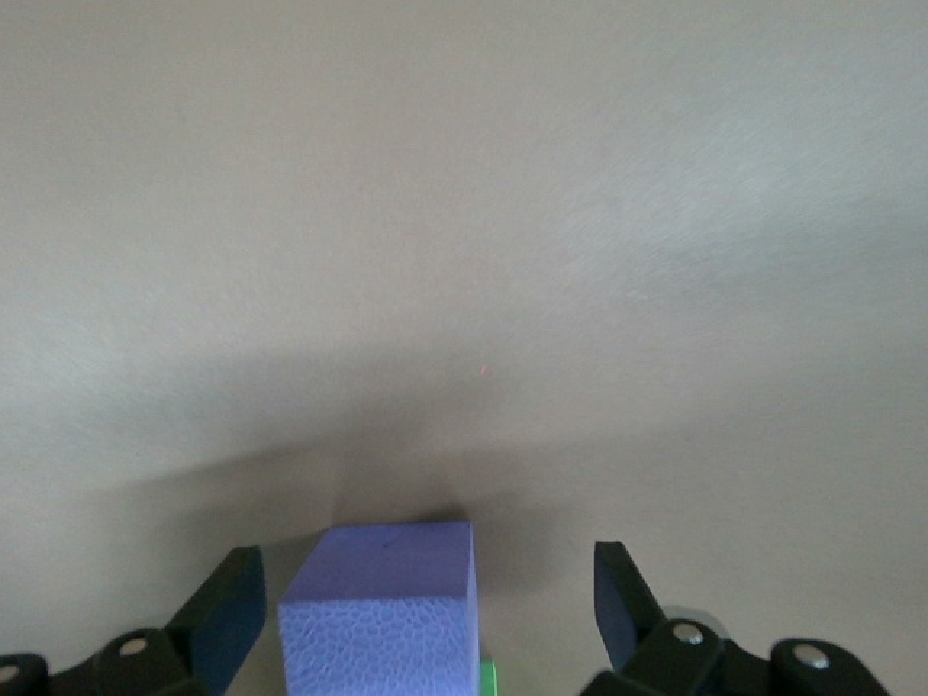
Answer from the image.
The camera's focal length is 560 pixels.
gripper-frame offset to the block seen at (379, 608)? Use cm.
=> left: 1.5 centimetres, down: 1.6 centimetres and back: 0.2 centimetres
